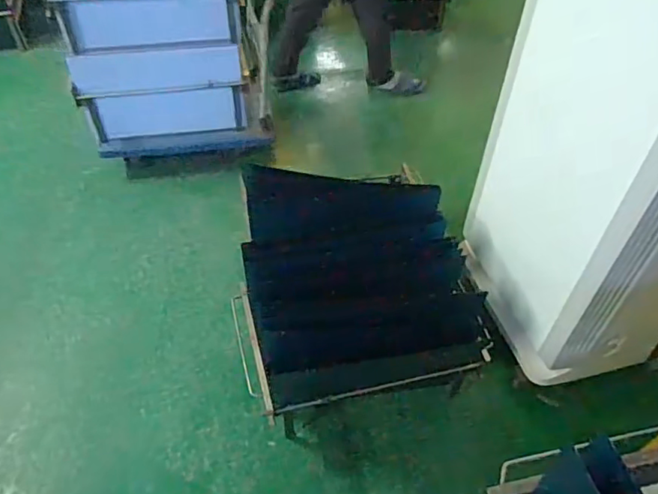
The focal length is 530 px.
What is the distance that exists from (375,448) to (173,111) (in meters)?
1.485

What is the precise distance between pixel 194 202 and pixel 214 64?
1.717 feet

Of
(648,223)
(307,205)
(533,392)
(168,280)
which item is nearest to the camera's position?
(648,223)

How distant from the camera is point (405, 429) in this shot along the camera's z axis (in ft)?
4.745

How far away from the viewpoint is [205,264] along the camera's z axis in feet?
6.335

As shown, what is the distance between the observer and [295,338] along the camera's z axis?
154.6 centimetres

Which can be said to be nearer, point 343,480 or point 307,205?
point 343,480

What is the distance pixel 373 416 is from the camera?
1.472 m

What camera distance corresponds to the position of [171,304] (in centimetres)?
182.3

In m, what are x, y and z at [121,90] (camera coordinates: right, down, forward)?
(-0.760, -0.565, 2.029)

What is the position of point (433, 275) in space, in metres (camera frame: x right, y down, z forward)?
(0.302, 0.087, 1.530)

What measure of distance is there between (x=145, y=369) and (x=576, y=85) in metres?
1.424

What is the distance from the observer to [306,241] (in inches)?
63.28

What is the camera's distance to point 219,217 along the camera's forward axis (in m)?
2.067

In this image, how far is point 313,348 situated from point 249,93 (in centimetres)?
112.4

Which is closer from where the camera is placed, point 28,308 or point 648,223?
point 648,223

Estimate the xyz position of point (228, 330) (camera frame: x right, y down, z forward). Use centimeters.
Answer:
(-33.1, 28.2, 174.0)

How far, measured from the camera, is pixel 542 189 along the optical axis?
1.432 m

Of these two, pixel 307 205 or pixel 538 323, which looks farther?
pixel 307 205

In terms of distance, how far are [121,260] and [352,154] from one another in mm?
1353

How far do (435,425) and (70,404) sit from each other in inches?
41.64

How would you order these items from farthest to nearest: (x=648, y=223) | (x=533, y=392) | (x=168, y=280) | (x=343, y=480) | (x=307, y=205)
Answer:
(x=168, y=280) → (x=307, y=205) → (x=533, y=392) → (x=343, y=480) → (x=648, y=223)

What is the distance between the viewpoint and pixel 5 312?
1.768 meters
